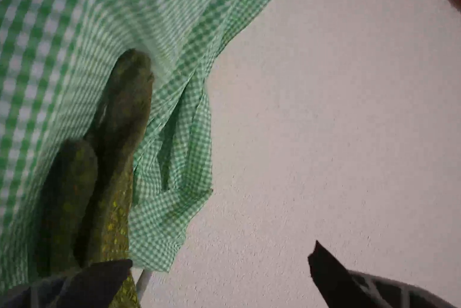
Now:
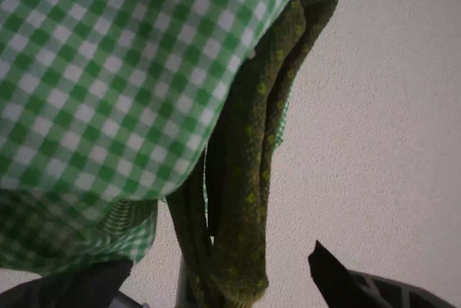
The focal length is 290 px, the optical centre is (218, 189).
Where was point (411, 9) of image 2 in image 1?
[341, 16]
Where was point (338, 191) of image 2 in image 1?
[298, 214]
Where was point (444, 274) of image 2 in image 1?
[432, 271]
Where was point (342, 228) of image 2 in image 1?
[310, 248]
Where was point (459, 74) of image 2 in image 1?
[407, 68]
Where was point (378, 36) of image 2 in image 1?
[309, 54]
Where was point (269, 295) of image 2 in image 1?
out of view
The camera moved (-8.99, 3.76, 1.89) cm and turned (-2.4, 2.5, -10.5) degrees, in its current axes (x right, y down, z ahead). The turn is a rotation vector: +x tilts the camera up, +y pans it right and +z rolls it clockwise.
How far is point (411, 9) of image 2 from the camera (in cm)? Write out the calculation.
Match in image 1: (341, 16)
Lens distortion: too large to triangulate
Depth ~ 42.1 cm
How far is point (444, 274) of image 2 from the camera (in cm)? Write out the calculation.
Match in image 1: (432, 271)
Lens distortion: too large to triangulate
Depth ~ 51.3 cm
